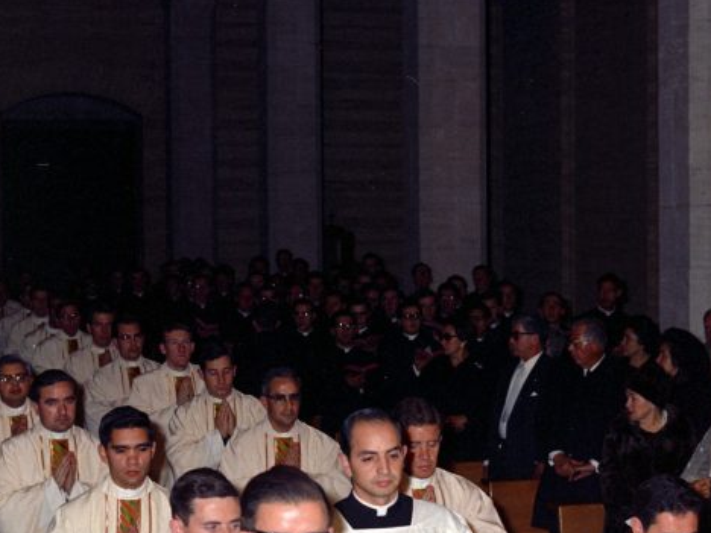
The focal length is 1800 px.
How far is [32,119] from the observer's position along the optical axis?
28.2 metres

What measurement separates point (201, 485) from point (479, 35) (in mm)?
11942

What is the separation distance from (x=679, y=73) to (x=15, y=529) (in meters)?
5.53

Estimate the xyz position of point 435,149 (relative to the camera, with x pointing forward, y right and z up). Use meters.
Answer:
(17.13, 0.76, 1.11)

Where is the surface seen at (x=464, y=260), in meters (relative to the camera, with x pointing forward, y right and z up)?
(17.33, 1.04, 0.06)

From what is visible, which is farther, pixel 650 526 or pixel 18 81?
pixel 18 81

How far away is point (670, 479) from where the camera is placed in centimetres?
560

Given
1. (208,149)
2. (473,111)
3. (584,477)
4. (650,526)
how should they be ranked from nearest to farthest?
1. (650,526)
2. (584,477)
3. (473,111)
4. (208,149)

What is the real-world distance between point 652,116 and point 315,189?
170 inches

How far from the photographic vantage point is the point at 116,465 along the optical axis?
707cm

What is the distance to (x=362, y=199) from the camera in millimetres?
28664

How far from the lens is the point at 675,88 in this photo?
1184cm

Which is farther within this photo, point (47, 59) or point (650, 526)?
point (47, 59)

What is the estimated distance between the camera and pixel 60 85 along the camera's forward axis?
28.0 metres

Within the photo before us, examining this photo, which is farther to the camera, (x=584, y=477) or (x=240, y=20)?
(x=240, y=20)

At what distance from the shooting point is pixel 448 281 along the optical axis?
1560 centimetres

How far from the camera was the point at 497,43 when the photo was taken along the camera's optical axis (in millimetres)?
27621

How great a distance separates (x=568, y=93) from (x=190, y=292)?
8614 millimetres

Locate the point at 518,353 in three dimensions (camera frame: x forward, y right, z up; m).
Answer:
(10.40, 0.94, -0.50)

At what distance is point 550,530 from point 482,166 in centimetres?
812

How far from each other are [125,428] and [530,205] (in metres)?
19.8

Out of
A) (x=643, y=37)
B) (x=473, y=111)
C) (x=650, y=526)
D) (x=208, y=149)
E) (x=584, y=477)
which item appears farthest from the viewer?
(x=208, y=149)

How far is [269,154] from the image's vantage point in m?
22.2
